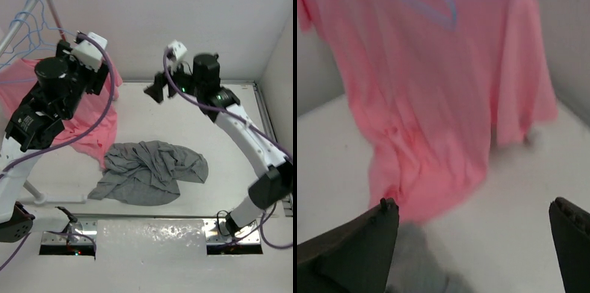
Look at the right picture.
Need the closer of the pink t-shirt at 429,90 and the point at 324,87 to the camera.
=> the pink t-shirt at 429,90
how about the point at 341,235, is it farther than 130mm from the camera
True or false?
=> false
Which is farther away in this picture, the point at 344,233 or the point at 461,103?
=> the point at 461,103
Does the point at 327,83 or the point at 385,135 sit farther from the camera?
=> the point at 327,83
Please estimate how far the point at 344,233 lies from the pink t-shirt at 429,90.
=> 411mm
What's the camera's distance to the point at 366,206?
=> 563mm
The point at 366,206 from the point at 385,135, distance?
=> 143mm
